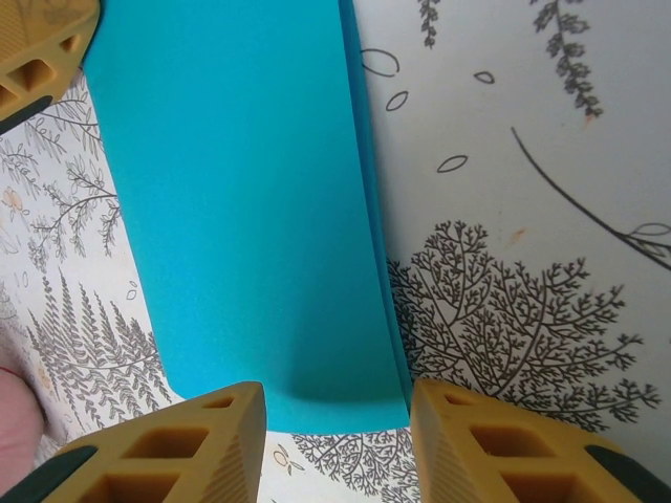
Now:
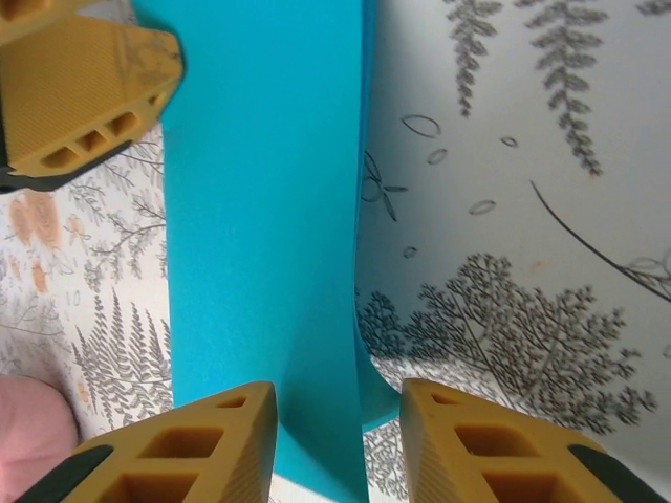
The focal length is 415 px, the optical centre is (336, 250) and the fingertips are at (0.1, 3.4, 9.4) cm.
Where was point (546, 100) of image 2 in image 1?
[532, 18]
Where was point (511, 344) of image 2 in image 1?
[487, 328]
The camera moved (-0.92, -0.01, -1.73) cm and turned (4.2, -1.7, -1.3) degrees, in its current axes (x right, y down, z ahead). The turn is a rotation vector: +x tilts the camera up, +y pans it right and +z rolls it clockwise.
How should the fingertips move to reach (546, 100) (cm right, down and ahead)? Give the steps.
Match in image 1: (532, 18)
Lens distortion: small
Without the rotation = (532, 18) rotated by (-4.2, 1.7, 1.3) degrees = (544, 58)
Parallax in y = 58 - 100 = -42 px
Pixels from centre = 58 - 250 = -192 px
Depth = (focal length * move down - pixels from centre * move ahead) / parallax = (415 * (-0.01) - (-192) * (-1.73)) / (-42) = (-4.15 - 332.16) / (-42) = -336.31 / (-42) = 8.0 cm
Right of the camera = (x - centre x) * depth / focal length = (546 - 336) * 8.0 / 415 = 4.0 cm
Down from the camera = (y - centre y) * depth / focal length = (100 - 250) * 8.0 / 415 = -2.9 cm
Offset = (right, down, depth) - fingertips = (4.0, -2.9, 8.0) - (0.1, 3.4, 9.4) = (3.9, -6.3, -1.4) cm
Between the fingers? no
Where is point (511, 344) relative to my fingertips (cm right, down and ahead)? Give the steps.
Match in image 1: (487, 328)
Lens distortion: small
Without the rotation = (487, 328) rotated by (-4.2, 1.7, 1.3) degrees = (502, 365)
Parallax in y = 365 - 344 = 21 px
Pixels from centre = 365 - 250 = 115 px
Depth = (focal length * move down - pixels from centre * move ahead) / parallax = (415 * (-0.01) - 115 * (-1.73)) / 21 = (-4.15 - (-198.95)) / 21 = 194.8 / 21 = 9.3 cm
Right of the camera = (x - centre x) * depth / focal length = (511 - 336) * 9.3 / 415 = 3.9 cm
Down from the camera = (y - centre y) * depth / focal length = (344 - 250) * 9.3 / 415 = 2.1 cm
Offset = (right, down, depth) - fingertips = (3.9, 2.1, 9.3) - (0.1, 3.4, 9.4) = (3.8, -1.3, -0.1) cm
Between the fingers? maybe
